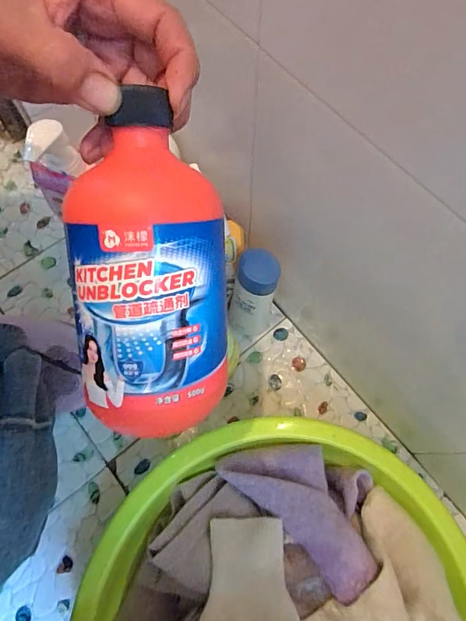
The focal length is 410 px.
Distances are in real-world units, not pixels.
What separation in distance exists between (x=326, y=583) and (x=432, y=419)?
9.60 inches

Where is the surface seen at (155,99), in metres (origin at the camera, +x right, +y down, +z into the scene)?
(-0.033, -0.091, 0.175)

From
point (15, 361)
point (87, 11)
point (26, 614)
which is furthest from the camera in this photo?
point (26, 614)

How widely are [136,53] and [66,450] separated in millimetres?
472

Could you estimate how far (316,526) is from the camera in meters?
0.363

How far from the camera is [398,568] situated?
0.370 m

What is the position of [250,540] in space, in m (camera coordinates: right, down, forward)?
(0.017, 0.208, 0.383)

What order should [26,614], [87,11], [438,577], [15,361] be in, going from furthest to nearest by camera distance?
[26,614] > [438,577] > [15,361] > [87,11]

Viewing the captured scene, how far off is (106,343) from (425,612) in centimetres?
35.8

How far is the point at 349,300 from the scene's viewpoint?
22.10 inches

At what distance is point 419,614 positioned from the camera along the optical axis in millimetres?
348

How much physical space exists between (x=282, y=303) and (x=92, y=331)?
0.430 m

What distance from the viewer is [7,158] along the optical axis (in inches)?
25.56

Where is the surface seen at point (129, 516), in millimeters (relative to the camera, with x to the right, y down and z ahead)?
(-92, 185, 385)

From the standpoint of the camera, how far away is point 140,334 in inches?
6.96

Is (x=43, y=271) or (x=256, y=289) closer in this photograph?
(x=256, y=289)

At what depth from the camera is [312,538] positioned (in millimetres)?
362

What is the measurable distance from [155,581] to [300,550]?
13.4 centimetres

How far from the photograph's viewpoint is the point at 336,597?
0.362 metres

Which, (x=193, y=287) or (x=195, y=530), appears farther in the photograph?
(x=195, y=530)

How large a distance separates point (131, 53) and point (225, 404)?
43.4 centimetres

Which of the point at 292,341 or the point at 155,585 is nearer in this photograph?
the point at 155,585

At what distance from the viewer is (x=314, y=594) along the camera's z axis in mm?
363
